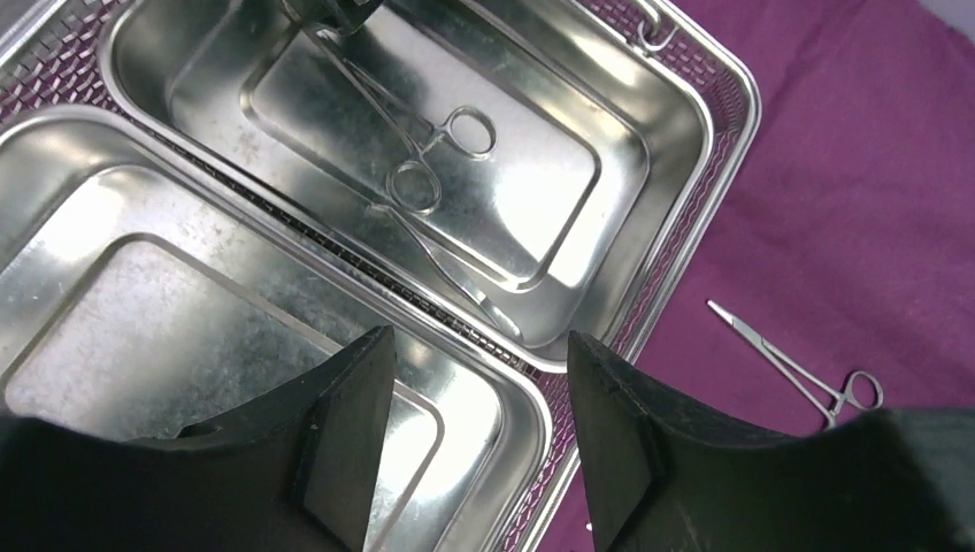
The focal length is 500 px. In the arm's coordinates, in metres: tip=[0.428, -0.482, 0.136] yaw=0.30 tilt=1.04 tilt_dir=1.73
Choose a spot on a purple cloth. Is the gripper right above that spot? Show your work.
Purple cloth: pixel (834, 258)
Where the gripper would land: (446, 343)
Error right in the image ≈ 0.262 m
Error up in the image ≈ 0.058 m
Image right, in the arm's axes = (cos(yaw), sin(yaw)) = (cos(0.30), sin(0.30)) = (0.955, 0.296)
Image up, in the arm's axes = (-sin(yaw), cos(yaw)) = (-0.296, 0.955)
Move = error right × image right + error up × image up = 0.262 × (0.955, 0.296) + 0.058 × (-0.296, 0.955) = (0.233, 0.133) m
Target = tip + move = (0.428, -0.482) + (0.233, 0.133) = (0.661, -0.349) m
Length of the move = √(0.233² + 0.133²) = 0.268 m
Lined up (within 0.02 m)? 0.268 ≥ 0.02, so no
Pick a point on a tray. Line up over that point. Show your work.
Tray: pixel (174, 305)
Where the gripper would land: (446, 343)
Error right in the image ≈ -0.117 m
Error up in the image ≈ 0.017 m
Image right, in the arm's axes = (cos(yaw), sin(yaw)) = (cos(0.30), sin(0.30)) = (0.955, 0.296)
Image up, in the arm's axes = (-sin(yaw), cos(yaw)) = (-0.296, 0.955)
Move = error right × image right + error up × image up = -0.117 × (0.955, 0.296) + 0.017 × (-0.296, 0.955) = (-0.117, -0.018) m
Target = tip + move = (0.428, -0.482) + (-0.117, -0.018) = (0.311, -0.500) m
Length of the move = √((-0.117)² + (-0.018)²) = 0.118 m
Lined up before the move (within 0.02 m)? 0.118 ≥ 0.02, so no
